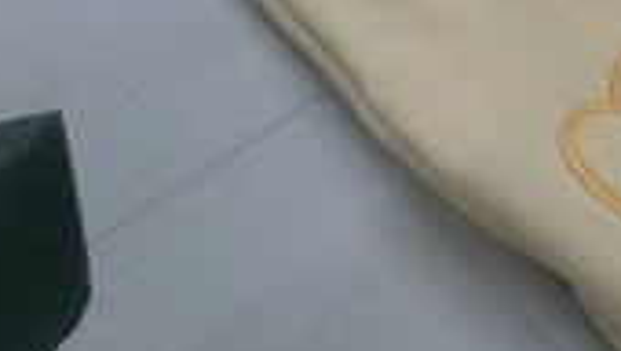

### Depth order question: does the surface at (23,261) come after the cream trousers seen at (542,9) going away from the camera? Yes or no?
No.

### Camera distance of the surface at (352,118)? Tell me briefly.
It's roughly 18.2 centimeters from the lens.

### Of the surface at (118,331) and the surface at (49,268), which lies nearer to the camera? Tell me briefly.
I'd say the surface at (49,268).

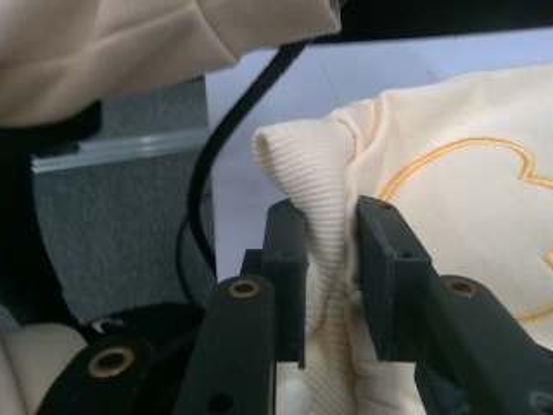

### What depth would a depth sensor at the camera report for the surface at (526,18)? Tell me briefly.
That's 38.9 centimeters.

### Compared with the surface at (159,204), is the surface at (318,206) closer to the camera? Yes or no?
Yes.

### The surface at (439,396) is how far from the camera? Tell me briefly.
That's 6.5 centimeters.

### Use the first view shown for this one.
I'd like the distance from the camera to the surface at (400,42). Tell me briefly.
Maybe 17.4 centimeters.

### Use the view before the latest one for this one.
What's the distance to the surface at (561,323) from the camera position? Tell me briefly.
Depth: 15.9 centimeters.

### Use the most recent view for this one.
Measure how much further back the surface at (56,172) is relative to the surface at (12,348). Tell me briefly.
It's 85.6 centimeters deeper.

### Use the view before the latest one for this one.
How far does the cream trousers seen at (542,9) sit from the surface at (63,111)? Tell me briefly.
Around 10.8 centimeters, point to point.

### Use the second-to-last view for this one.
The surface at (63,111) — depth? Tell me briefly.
Roughly 17.8 centimeters.

